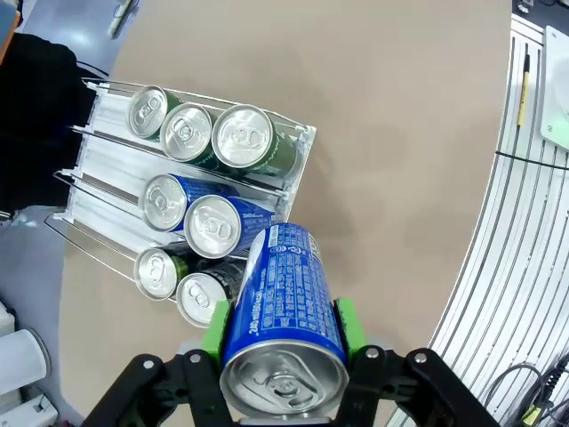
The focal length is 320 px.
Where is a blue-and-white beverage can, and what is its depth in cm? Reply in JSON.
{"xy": [286, 311], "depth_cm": 11.3}
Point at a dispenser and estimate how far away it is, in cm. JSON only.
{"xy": [108, 169], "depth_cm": 44.4}
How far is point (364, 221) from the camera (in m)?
0.369
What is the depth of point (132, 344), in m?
0.450
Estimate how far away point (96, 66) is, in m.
1.543
